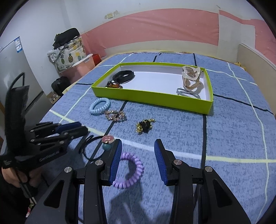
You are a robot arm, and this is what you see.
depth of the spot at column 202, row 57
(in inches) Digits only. 13.4
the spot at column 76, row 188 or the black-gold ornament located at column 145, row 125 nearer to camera spot at column 76, row 188
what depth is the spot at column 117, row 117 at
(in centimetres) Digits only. 20.1
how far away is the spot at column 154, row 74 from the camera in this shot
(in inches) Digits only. 11.6
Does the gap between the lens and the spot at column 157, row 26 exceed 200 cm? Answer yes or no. No
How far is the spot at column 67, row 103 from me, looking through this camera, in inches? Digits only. 11.3
